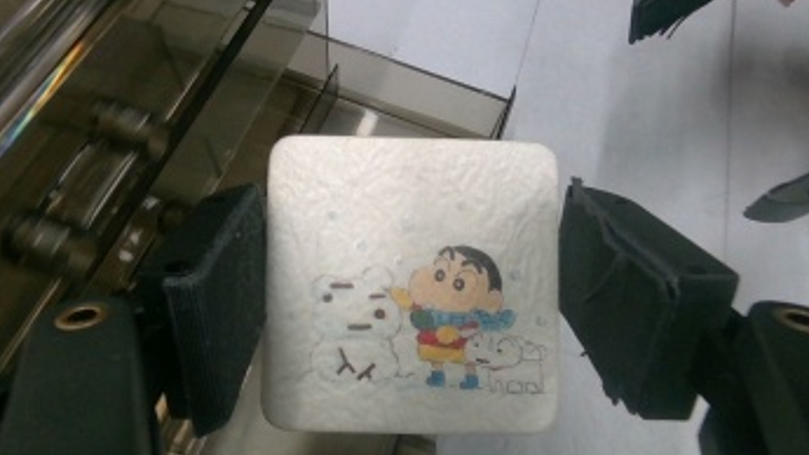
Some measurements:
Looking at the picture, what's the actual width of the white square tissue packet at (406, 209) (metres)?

~0.052 m

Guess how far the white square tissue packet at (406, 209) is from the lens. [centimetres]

~9.2 cm

